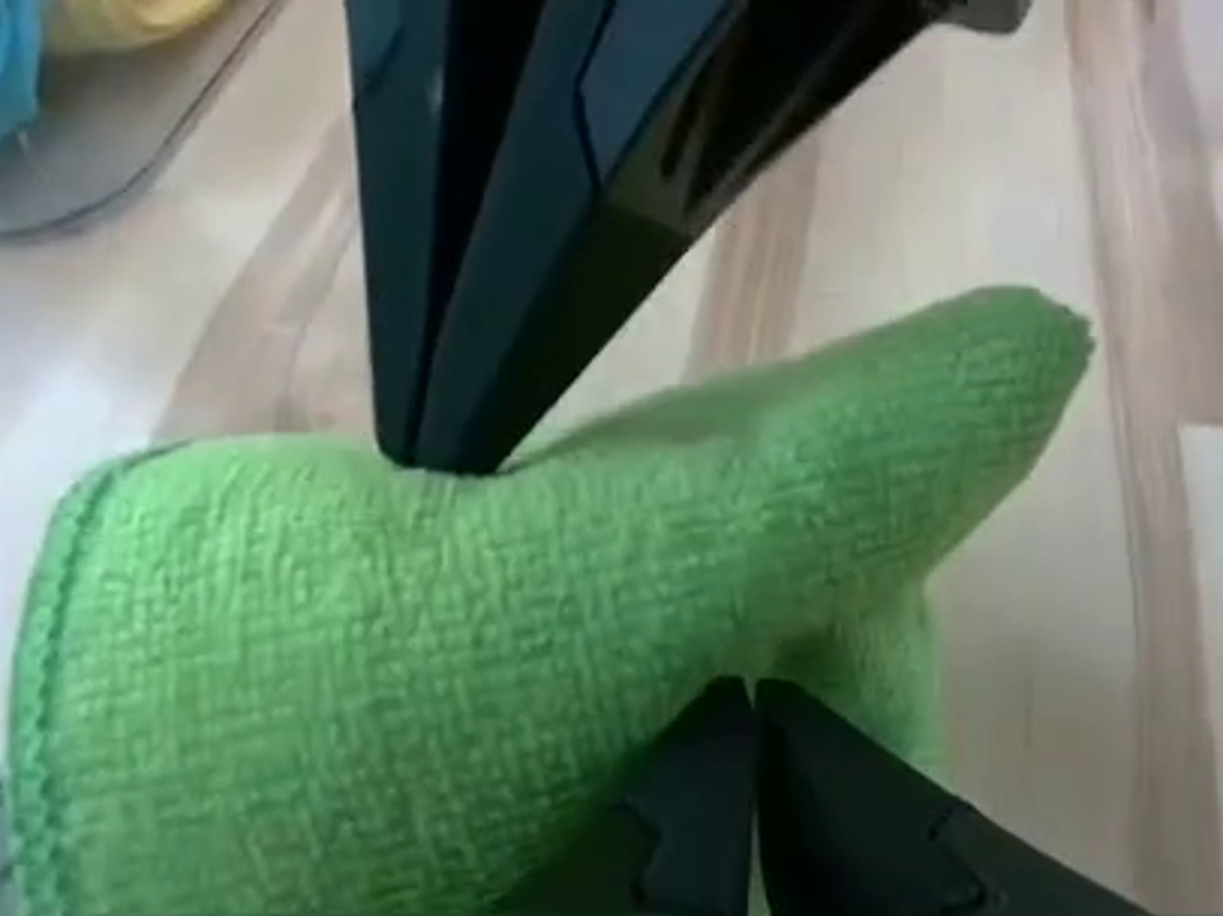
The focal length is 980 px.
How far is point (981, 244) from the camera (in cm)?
19.6
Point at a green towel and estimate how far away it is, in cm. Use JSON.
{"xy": [470, 692], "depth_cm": 8.3}
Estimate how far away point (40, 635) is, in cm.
8.4
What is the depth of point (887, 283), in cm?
19.3
